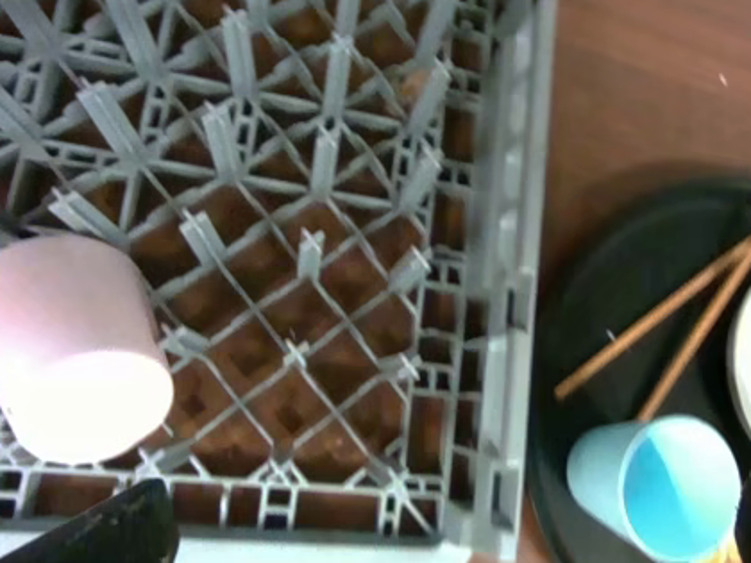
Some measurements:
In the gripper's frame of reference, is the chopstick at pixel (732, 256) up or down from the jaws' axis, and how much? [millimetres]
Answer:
89 down
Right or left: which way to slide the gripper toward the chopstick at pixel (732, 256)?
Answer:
right
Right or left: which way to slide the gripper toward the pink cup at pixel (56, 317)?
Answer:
left
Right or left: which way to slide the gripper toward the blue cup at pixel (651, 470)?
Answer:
right
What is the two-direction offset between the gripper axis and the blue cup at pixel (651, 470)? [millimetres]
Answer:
119 right / 182 down
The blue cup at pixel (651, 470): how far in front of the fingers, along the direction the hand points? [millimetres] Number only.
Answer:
210
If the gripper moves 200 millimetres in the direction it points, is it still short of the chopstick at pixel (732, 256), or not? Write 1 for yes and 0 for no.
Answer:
1
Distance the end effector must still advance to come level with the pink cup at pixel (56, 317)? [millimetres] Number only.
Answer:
134
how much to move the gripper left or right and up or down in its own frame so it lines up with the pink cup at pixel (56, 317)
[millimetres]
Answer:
162 left / 34 down
